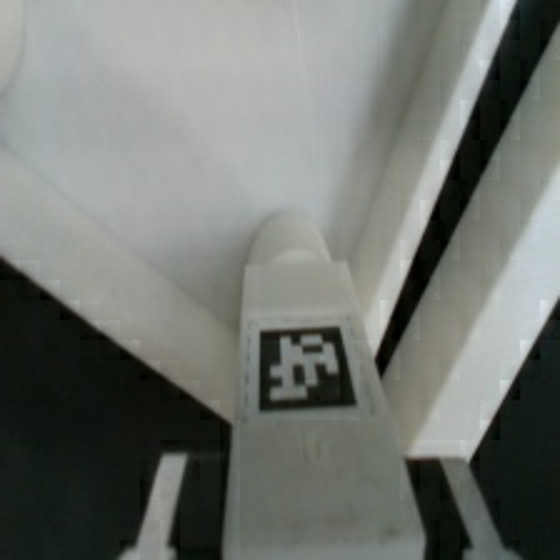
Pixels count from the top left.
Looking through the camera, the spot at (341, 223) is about 5.7 inches away.
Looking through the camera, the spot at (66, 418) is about 6.1 inches away.
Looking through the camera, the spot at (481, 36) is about 4.4 inches away.
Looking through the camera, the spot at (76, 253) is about 4.9 inches away.
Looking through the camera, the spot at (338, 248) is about 5.8 inches away.
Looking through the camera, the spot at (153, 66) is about 5.1 inches away.
